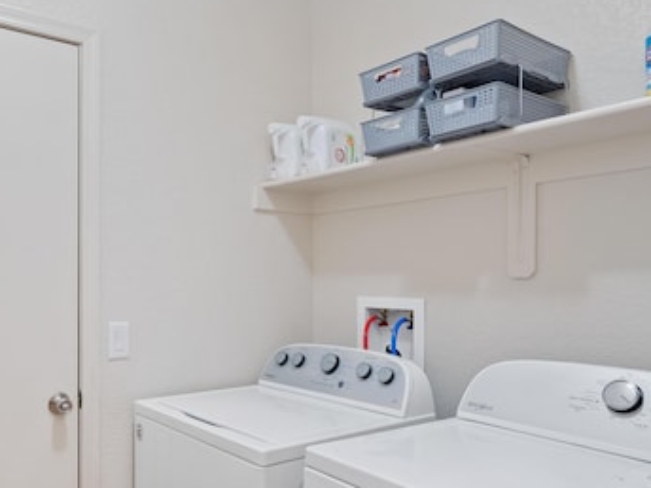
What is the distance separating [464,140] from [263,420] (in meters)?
0.89

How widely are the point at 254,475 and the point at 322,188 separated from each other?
120 cm

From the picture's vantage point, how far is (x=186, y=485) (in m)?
1.47

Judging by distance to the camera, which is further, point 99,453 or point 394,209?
point 394,209

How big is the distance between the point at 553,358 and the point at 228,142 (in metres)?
1.25

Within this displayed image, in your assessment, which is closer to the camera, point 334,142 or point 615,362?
point 615,362

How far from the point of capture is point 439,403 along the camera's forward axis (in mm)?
1897

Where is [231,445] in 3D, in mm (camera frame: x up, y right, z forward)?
(-481, -224, 1326)

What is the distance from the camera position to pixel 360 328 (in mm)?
2113

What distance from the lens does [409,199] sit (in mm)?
2001

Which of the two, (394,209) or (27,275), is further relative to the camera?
(394,209)

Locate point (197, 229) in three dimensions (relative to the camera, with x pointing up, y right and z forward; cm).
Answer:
(5, -45, 197)

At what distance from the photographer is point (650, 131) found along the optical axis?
152cm

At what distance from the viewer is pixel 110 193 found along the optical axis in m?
1.75

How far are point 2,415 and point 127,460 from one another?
435mm

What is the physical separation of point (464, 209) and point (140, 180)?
1016mm

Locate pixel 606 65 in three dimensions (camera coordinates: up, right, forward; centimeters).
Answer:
(44, 67, 162)

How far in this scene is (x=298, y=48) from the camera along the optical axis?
2.37 meters

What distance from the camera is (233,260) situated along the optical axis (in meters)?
2.07

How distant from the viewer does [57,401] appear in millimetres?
1572

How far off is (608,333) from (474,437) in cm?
44
